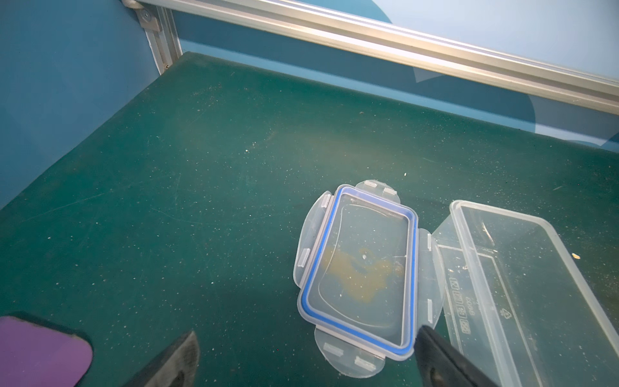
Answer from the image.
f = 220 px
From the viewpoint of this photo, the spot at pixel (403, 77) is 345 mm away.
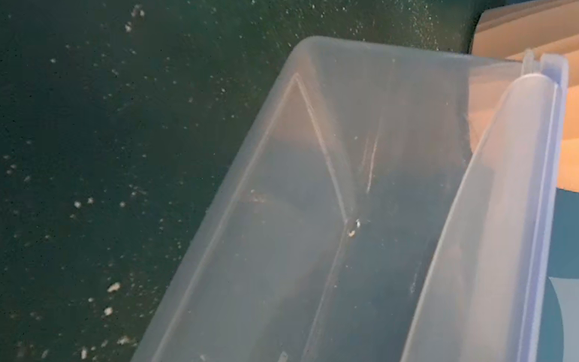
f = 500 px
From the viewpoint of this photo, the spot at pixel (11, 257) is 130 mm away.
